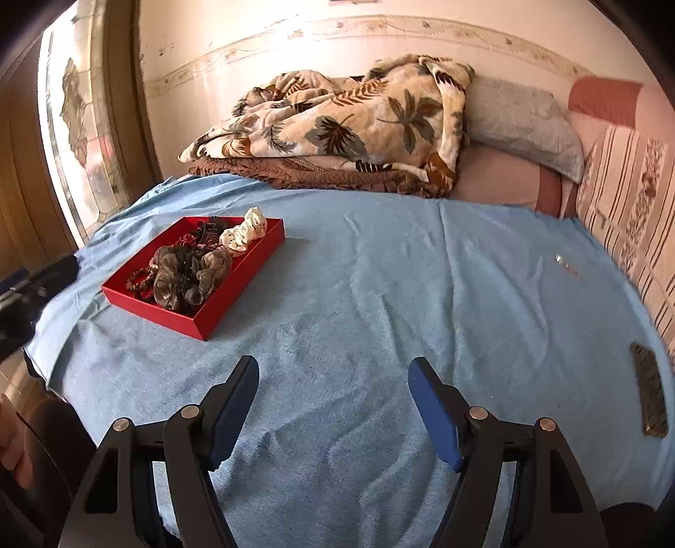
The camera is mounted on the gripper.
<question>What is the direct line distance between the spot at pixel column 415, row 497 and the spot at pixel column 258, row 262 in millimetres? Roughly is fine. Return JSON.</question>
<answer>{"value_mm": 337}</answer>
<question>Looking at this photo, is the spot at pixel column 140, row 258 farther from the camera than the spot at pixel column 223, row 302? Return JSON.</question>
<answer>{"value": true}</answer>
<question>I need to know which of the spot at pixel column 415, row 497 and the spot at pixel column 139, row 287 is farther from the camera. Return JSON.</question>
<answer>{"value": "spot at pixel column 139, row 287"}</answer>
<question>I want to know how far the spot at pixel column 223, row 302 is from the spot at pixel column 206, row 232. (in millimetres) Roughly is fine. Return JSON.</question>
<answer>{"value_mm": 178}</answer>
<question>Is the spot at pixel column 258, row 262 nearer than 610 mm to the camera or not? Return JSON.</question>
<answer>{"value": true}</answer>
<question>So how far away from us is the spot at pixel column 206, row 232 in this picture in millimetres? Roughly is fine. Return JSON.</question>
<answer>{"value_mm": 395}</answer>
